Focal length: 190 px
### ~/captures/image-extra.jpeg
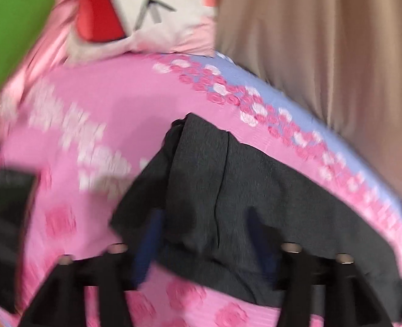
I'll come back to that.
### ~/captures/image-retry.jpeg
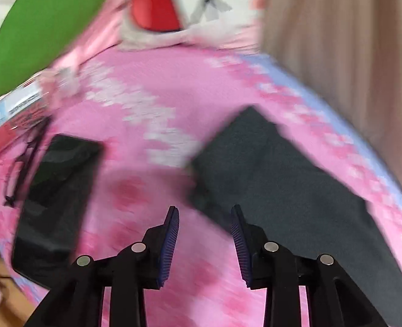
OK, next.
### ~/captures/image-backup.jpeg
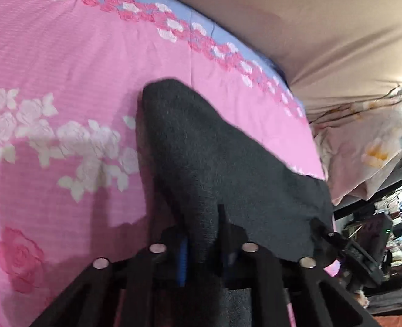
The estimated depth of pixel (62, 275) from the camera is eight centimetres.
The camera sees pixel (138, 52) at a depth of nineteen centimetres.
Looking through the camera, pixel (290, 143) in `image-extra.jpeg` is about thirty-two centimetres away.
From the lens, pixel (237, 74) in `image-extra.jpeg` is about forty-one centimetres away.
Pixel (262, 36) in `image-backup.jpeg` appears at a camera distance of forty-two centimetres.
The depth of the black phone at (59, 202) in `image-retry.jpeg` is fourteen centimetres.
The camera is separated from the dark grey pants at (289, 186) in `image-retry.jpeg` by twenty-two centimetres.
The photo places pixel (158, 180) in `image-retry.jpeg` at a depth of nineteen centimetres.
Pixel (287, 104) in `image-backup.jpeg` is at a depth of fifty-three centimetres.
